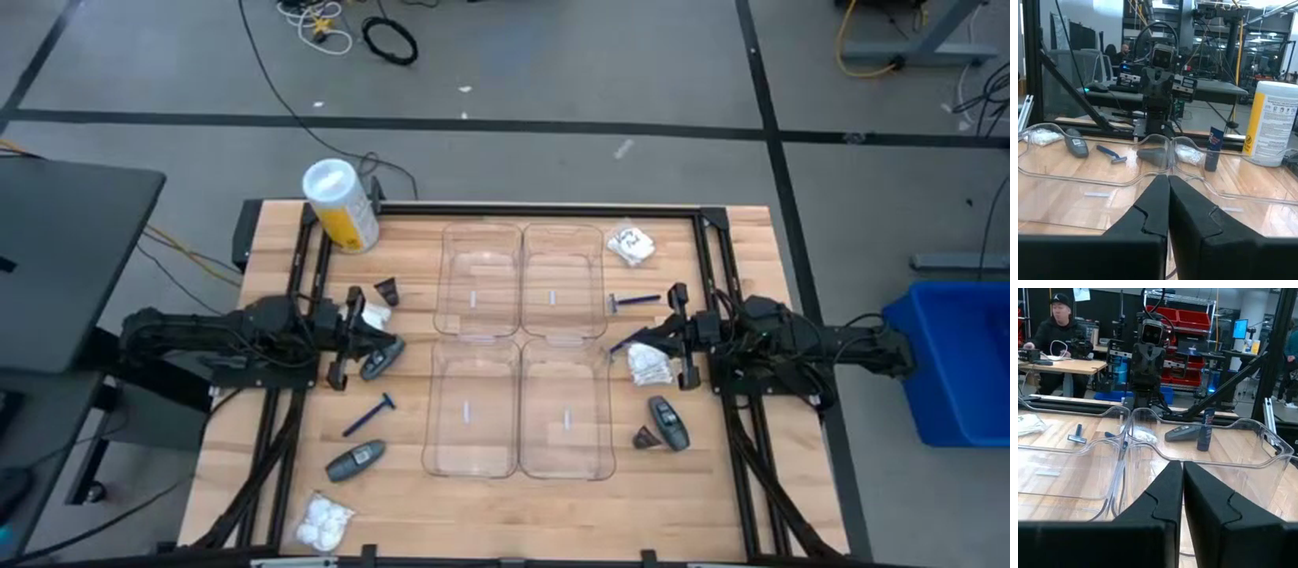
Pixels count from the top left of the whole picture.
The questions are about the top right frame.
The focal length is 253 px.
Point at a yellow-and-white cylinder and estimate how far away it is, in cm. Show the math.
Location: (1274, 125)
Opposite edges: (1259, 164), (1281, 82)
Size in pixels = √((1281 − 1259)² + (164 − 82)²) = 85 px
Real size ≈ 21.4 cm
Distance from the camera = focal length × real size ÷ size in pixels = 253 × 21.4 ÷ 85 = 63.7 cm
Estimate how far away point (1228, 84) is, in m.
1.316
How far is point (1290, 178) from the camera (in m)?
0.607
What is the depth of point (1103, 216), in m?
0.362
